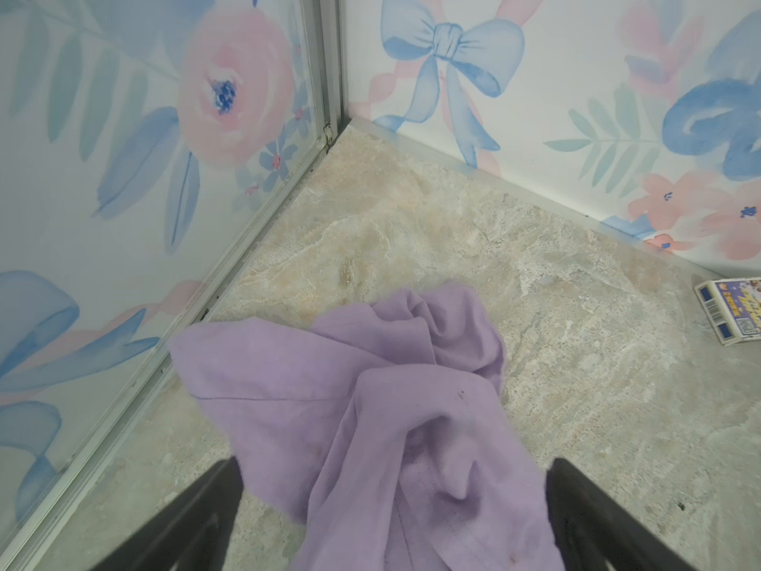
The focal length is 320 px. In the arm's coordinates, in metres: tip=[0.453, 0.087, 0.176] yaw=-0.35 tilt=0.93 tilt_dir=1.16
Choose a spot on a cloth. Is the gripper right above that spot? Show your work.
Cloth: pixel (416, 468)
Going straight down, the gripper lands at: (378, 471)
Offset right in the picture: about 0.024 m
Offset up in the picture: about 0.000 m
Picture right, in the arm's axes = (cos(yaw), sin(yaw)) = (cos(-0.35), sin(-0.35)) = (0.939, -0.343)
Picture up, in the arm's axes = (-sin(yaw), cos(yaw)) = (0.343, 0.939)
Move = offset right * picture right + offset up * picture up = 0.024 * (0.939, -0.343) + 0.000 * (0.343, 0.939) = (0.023, -0.008) m
New position = tip + move = (0.453, 0.087) + (0.023, -0.008) = (0.476, 0.079) m
Length of the move = sqrt(0.023^2 + (-0.008)^2) = 0.024 m
Lined up (within 0.02 m)? 0.024 >= 0.02, so no
